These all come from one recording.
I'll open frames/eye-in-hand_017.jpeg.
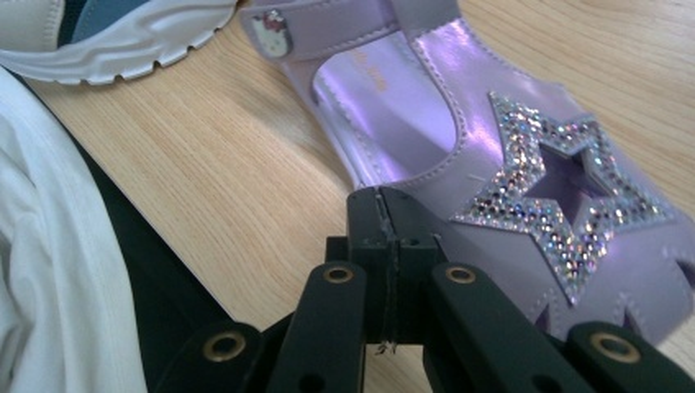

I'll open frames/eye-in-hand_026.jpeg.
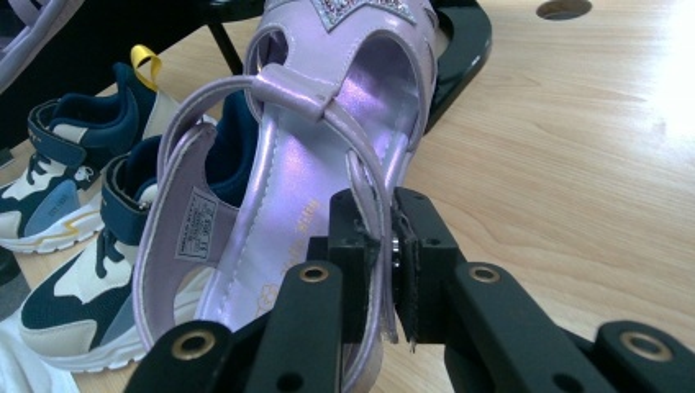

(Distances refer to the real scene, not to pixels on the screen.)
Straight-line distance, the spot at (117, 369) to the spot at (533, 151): 316 millimetres.
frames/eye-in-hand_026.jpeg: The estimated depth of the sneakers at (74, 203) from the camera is 310 millimetres.
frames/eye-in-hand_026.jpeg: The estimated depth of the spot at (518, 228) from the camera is 217 millimetres.
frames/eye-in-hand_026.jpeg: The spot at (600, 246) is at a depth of 198 millimetres.
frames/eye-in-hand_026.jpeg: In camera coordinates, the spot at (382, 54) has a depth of 112 millimetres.
